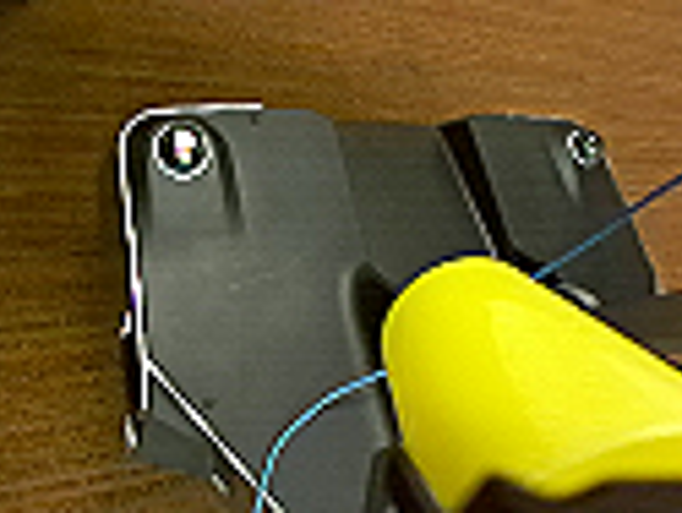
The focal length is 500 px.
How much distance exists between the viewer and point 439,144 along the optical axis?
2.172ft

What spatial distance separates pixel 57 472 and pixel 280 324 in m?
0.40

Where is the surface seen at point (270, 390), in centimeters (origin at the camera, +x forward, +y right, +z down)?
(42.6, -6.1, 11.6)

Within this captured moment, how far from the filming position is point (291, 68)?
835 mm

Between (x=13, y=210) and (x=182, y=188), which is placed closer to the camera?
(x=182, y=188)

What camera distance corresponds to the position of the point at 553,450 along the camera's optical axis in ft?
0.34

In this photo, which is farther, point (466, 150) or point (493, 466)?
point (466, 150)

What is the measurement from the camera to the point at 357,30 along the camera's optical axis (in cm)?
90.2

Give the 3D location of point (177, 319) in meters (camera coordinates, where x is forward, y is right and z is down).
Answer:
(0.422, -0.140, 0.054)

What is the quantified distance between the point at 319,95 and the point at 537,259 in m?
0.46

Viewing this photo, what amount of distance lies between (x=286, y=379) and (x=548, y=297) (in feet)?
1.04

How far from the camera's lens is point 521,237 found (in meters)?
0.60

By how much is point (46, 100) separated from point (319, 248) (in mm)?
504

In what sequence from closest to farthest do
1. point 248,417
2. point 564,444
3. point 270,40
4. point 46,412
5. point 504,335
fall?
point 564,444 < point 504,335 < point 248,417 < point 46,412 < point 270,40

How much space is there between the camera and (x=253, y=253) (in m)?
0.47

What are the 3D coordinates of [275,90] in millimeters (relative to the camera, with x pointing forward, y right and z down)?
(822, -109, -277)

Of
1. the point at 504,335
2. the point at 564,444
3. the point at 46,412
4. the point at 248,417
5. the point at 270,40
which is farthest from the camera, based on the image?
the point at 270,40

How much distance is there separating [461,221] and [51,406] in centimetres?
56.6

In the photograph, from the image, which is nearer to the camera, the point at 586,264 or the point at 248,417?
the point at 248,417

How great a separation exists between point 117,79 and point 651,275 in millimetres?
812

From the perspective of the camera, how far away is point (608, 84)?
1.09 m

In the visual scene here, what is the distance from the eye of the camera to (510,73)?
1.01 m

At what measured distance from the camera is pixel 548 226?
630mm
